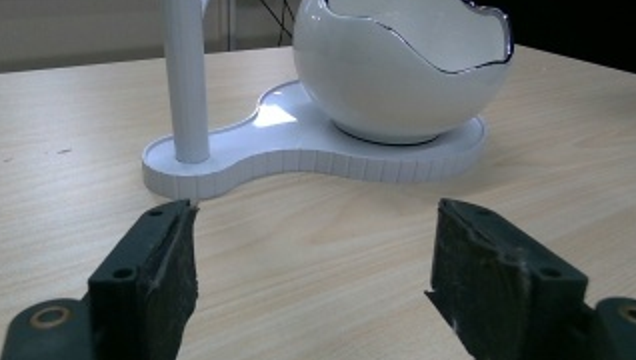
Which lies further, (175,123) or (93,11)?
(93,11)

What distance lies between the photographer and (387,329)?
0.545 feet

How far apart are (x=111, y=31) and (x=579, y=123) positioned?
4.500ft

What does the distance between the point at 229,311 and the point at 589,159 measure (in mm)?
283

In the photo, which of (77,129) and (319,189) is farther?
(77,129)

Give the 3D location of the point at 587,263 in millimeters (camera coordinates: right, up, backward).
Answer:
(128, -40, -217)

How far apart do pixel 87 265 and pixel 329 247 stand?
109 mm

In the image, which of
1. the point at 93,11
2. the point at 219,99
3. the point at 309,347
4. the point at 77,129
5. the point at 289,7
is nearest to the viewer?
the point at 309,347

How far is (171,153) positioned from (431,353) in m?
0.171

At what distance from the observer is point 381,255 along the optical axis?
0.205 meters

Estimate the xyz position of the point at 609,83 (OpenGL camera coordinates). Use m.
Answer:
(0.309, 0.103, -0.495)

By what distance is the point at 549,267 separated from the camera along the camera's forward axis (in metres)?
0.073

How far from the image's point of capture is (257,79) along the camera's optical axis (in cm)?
43.2

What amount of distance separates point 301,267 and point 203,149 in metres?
0.093

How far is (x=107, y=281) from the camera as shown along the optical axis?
0.064m

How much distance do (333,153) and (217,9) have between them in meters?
1.369

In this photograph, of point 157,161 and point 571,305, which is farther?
point 157,161

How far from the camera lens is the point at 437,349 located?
16.1cm

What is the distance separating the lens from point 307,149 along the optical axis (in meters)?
0.265

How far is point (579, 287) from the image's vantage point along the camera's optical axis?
0.070 metres

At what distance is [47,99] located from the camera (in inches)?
13.40

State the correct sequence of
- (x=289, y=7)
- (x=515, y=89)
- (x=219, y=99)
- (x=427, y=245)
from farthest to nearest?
(x=289, y=7) > (x=515, y=89) > (x=219, y=99) > (x=427, y=245)

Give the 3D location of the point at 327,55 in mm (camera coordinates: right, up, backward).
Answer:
(4, 69, -242)
